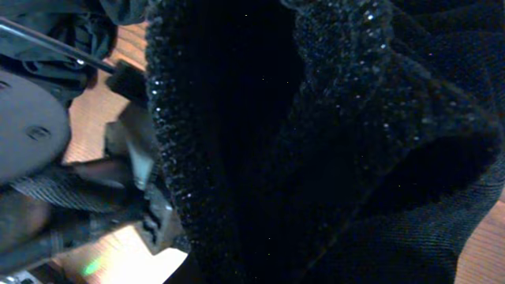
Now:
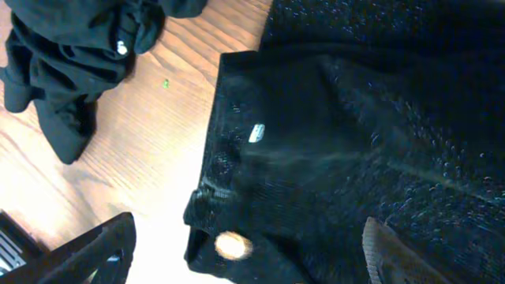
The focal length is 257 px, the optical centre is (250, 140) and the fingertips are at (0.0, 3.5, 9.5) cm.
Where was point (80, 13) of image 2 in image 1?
[34, 30]
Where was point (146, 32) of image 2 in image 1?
[100, 41]
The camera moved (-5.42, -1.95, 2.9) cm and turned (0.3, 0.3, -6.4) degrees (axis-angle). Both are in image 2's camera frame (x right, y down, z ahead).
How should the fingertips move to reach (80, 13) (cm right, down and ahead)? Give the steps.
Same point in image 1: (34, 30)
Lens distortion: small
Corrected for the turn = (34, 30) rotated by (-0.3, -0.3, 6.4) degrees = (46, 8)
Parallax in x = 46 - 80 = -34 px
Pixels from centre = 46 - 250 = -204 px
Depth = (focal length · move right - pixels from centre · move ahead) / parallax = (257 · (-5.42) - (-204) · 2.9) / (-34) = (-1392.94 - (-591.6)) / (-34) = -801.34 / (-34) = 23.6 cm
Right of the camera ≈ -15.9 cm
Down from the camera ≈ -11.9 cm
From the fingertips = (right, down, depth) - fingertips = (-15.9, -11.9, 23.6) - (0.0, 3.5, 9.5) = (-15.9, -15.4, 14.1) cm
Would closing now pinch that exact spot? no
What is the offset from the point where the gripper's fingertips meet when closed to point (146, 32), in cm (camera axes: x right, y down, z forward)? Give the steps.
Same point in image 1: (100, 41)
Lens distortion: small
Corrected for the turn = (100, 41) rotated by (-0.3, -0.3, 6.4) degrees = (110, 26)
Parallax in x = 110 - 146 = -36 px
Pixels from centre = 110 - 250 = -140 px
Depth = (focal length · move right - pixels from centre · move ahead) / parallax = (257 · (-5.42) - (-140) · 2.9) / (-36) = (-1392.94 - (-406)) / (-36) = -986.94 / (-36) = 27.4 cm
Right of the camera = (x - centre x) · depth / focal length = (146 - 250) · 27.4 / 257 = -11.1 cm
Down from the camera = (y - centre y) · depth / focal length = (32 - 140) · 27.4 / 257 = -11.5 cm
From the fingertips = (right, down, depth) - fingertips = (-11.1, -11.5, 27.4) - (0.0, 3.5, 9.5) = (-11.1, -15.0, 17.9) cm
Would closing now pinch that exact spot? no
